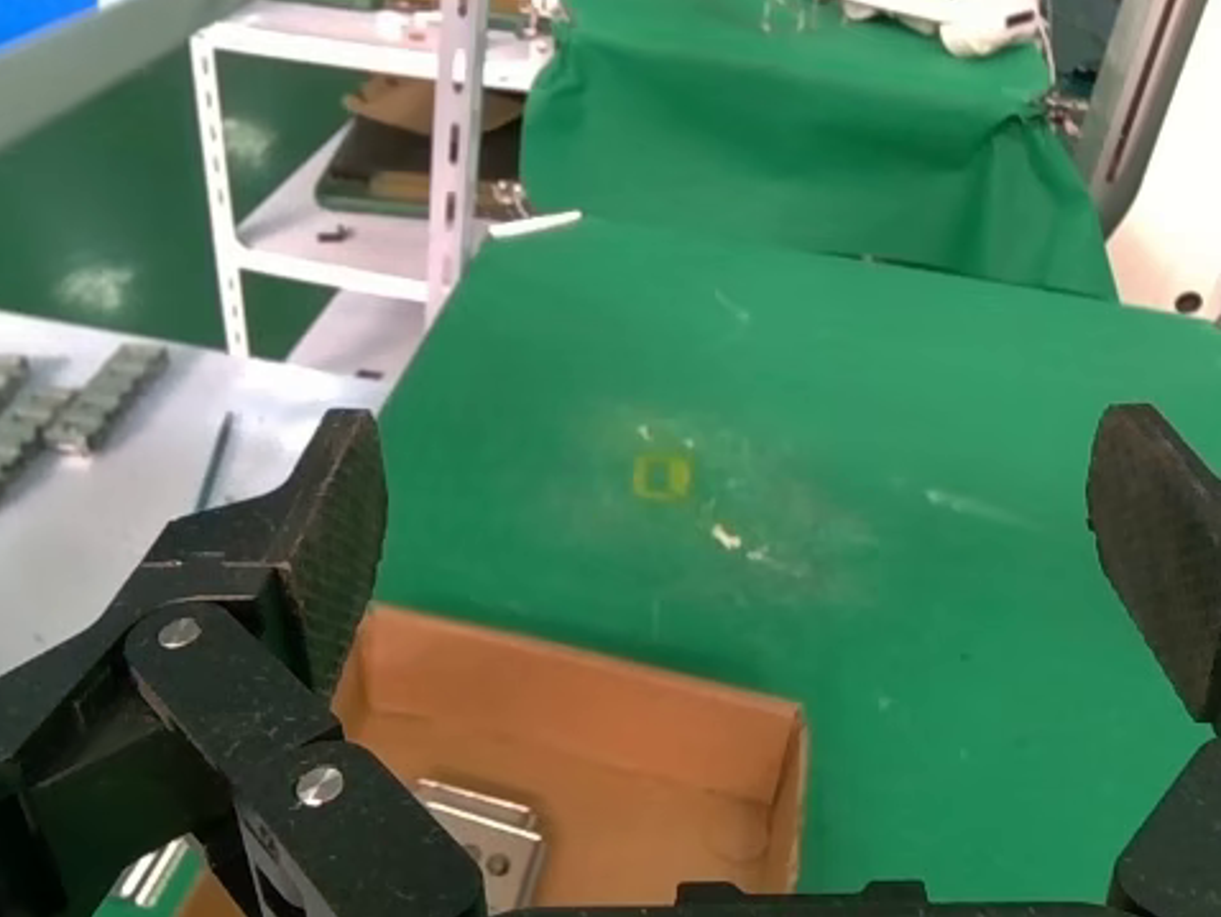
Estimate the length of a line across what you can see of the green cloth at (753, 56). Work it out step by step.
Actual size: about 54.1 cm
Opposite edges: (558, 26), (1038, 101)
Apparent size = sqrt((1038 - 558)^2 + (101 - 26)^2) = 486 px
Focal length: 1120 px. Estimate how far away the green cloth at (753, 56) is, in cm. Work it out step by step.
Distance = focal length * actual size / apparent size = 1120 * 54.1 / 486 = 124.7 cm
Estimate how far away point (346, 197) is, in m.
1.73
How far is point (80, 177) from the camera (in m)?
2.49
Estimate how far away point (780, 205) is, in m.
1.31
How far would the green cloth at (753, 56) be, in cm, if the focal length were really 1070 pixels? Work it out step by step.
Distance = focal length * actual size / apparent size = 1070 * 54.1 / 486 = 119.1 cm
